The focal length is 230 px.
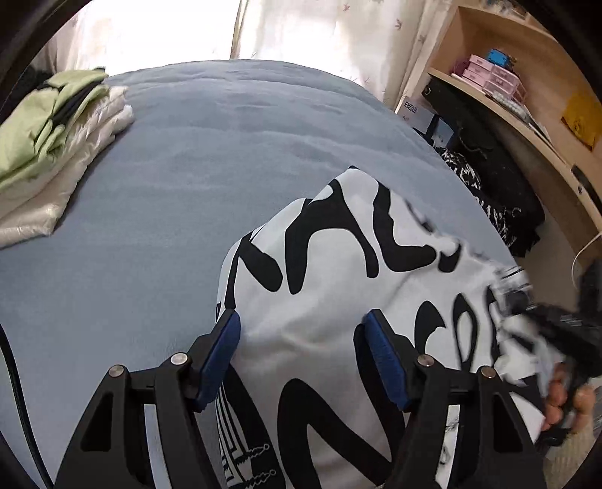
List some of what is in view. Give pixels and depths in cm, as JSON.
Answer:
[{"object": "grey-blue quilted cover", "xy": [233, 158], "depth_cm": 28.0}]

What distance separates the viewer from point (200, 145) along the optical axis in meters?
0.286

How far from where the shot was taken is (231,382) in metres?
0.099

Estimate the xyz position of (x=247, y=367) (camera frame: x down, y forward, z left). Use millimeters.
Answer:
(54, 102, 26)

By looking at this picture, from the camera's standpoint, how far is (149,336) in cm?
14.2

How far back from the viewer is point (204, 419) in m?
0.119

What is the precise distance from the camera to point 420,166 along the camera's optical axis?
1.368ft

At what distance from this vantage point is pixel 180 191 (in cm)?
22.1

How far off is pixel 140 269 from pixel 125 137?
27.5 centimetres

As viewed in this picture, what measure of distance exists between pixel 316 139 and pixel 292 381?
0.369 metres

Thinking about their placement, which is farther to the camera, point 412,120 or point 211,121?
point 412,120

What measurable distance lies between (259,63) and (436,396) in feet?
3.287

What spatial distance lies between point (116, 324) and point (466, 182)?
917 millimetres

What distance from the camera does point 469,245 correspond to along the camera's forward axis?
304 millimetres

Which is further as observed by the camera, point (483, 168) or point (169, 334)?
point (483, 168)

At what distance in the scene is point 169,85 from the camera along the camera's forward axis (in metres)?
0.422

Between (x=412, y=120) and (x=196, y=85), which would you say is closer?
(x=196, y=85)

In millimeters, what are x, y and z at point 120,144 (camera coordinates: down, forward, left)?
(-178, 254, 287)
